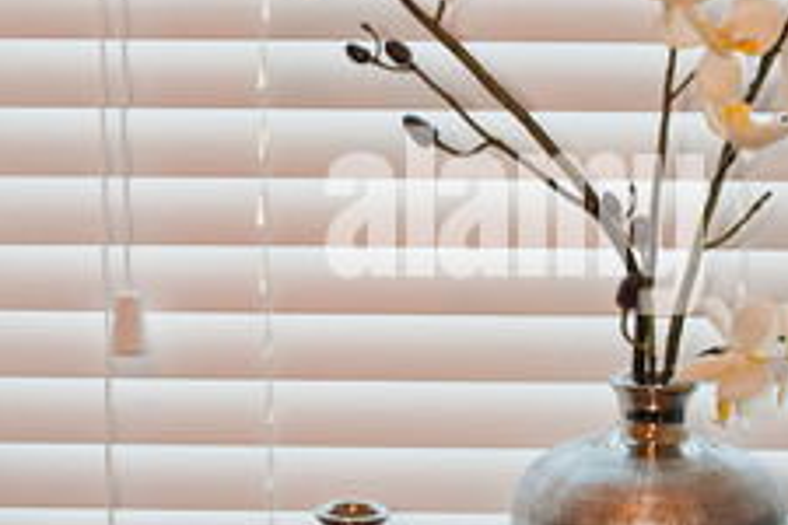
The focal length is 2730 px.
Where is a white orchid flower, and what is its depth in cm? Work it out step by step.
Pixel: (740, 355)
Edge pixels: (723, 421), (754, 299)
Size in the image = sqrt((754 - 723)^2 + (421 - 299)^2) = 126 px
Real size ≈ 7.2 cm
Depth = focal length * real size / size in the image = 2730 * 7.2 / 126 = 156.0 cm
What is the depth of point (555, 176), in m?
1.757
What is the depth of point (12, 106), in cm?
175.8
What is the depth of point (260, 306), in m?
1.761
